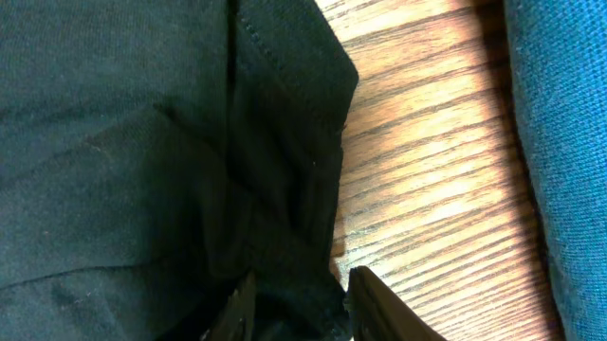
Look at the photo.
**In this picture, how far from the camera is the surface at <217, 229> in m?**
About 0.092 m

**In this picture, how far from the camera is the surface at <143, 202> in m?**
About 0.089 m

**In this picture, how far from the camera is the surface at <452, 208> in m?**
About 0.108 m

